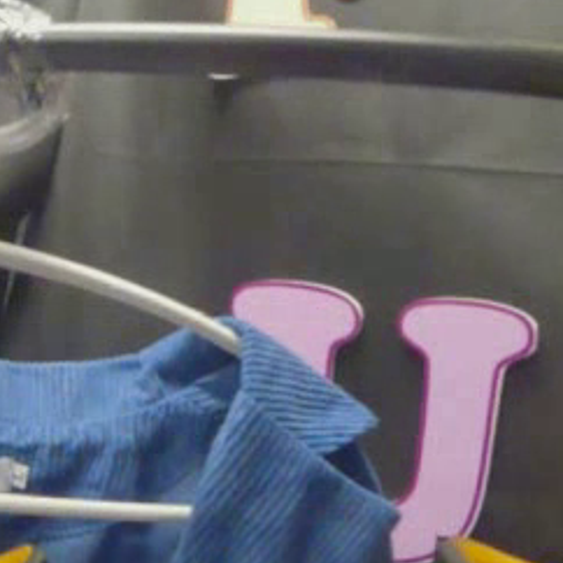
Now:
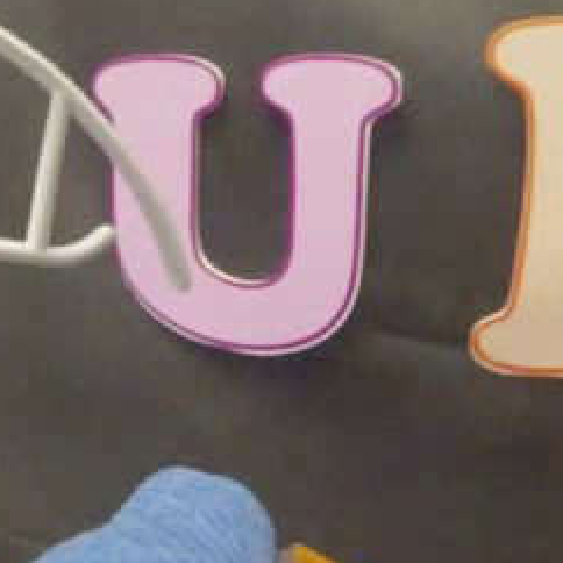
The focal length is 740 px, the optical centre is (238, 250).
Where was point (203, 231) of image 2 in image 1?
hidden
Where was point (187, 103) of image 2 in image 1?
[325, 333]
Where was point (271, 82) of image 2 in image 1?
[409, 321]
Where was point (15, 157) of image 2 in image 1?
hidden
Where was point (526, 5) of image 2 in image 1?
out of view
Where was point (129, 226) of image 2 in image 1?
hidden
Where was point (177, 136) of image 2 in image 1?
[317, 360]
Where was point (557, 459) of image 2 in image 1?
out of view
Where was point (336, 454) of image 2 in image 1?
out of view
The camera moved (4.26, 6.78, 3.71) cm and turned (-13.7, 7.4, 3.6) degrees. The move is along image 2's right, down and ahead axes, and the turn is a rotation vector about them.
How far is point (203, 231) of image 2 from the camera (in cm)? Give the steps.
In image 1: hidden, so can't triangulate
Depth ≈ 68.2 cm
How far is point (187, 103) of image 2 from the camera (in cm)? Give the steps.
In image 1: (325, 333)
Lens distortion: too large to triangulate
Depth ≈ 67.0 cm
